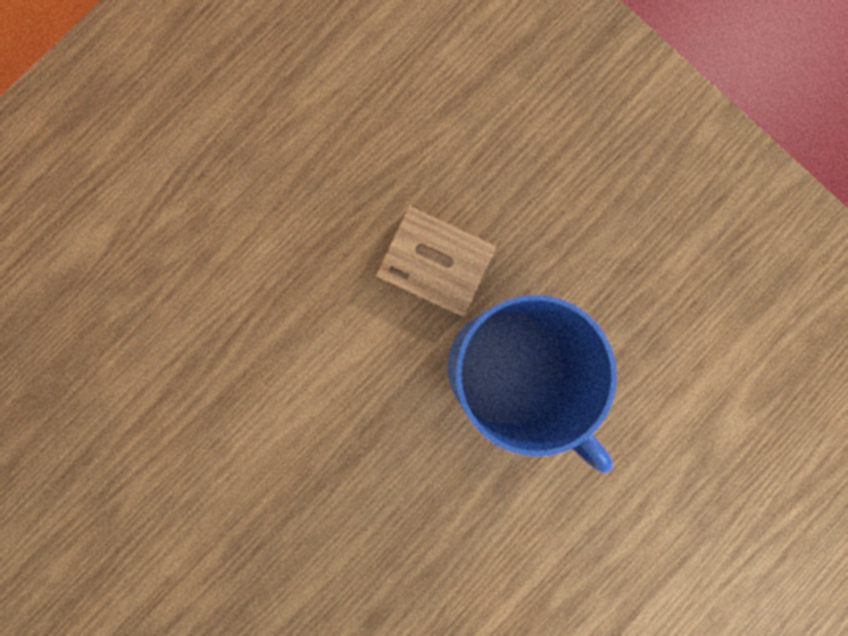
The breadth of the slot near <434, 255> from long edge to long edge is 0.9 cm.
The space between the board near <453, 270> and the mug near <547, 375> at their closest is 0.5 cm.
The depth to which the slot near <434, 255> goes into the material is 0.5 cm.
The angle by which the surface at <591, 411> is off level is 90 degrees.
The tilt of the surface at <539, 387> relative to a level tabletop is 0 degrees.
